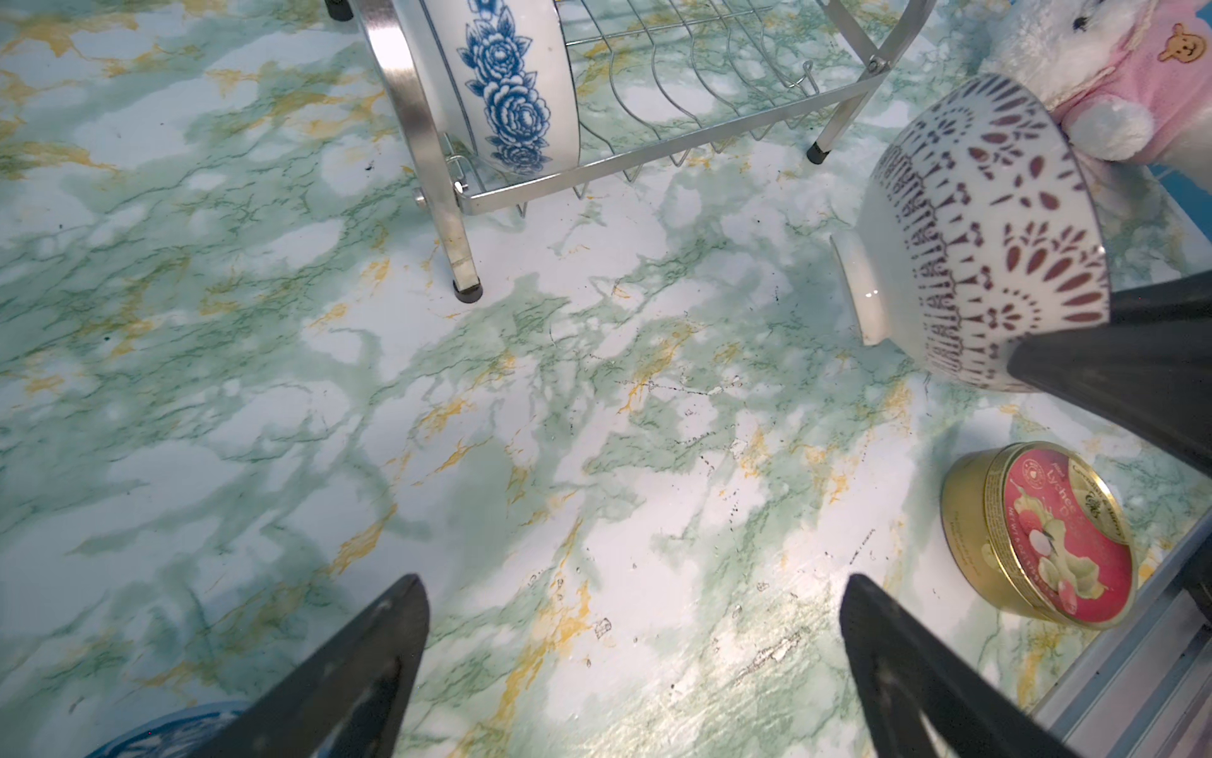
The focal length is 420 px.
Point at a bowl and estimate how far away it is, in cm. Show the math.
Pixel: (974, 256)
Edges: (886, 150), (1050, 331)
Span in pixels = sqrt((1050 - 886)^2 + (331 - 150)^2) = 244 px
True span ≈ 8.0 cm
Depth = focal length * true span / span in pixels = 420 * 8.0 / 244 = 13.8 cm
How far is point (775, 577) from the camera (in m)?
0.247
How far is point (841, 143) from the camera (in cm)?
39.0
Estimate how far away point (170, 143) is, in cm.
25.1
